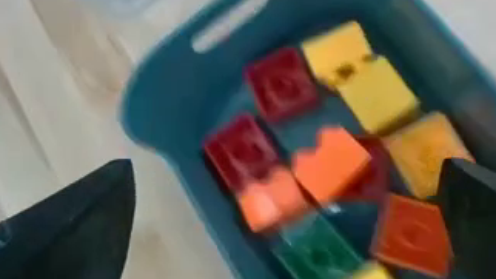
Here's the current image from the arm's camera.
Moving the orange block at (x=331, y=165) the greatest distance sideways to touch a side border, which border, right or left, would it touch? left
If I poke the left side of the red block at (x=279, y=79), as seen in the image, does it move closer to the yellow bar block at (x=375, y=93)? yes
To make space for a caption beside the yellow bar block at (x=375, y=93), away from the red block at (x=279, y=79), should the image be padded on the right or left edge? right
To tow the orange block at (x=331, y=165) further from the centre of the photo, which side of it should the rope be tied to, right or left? right
